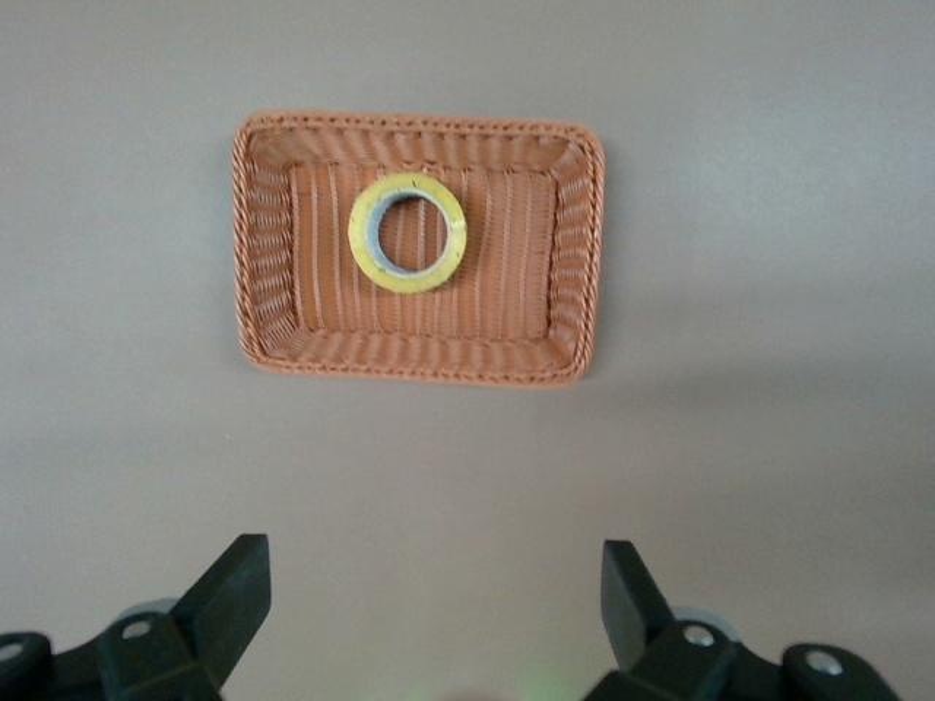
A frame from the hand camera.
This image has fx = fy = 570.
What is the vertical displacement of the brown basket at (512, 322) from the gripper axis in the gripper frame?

up 60 mm

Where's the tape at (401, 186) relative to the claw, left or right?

left

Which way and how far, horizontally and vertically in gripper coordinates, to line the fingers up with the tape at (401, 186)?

left 57 mm, then up 188 mm

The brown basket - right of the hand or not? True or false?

true

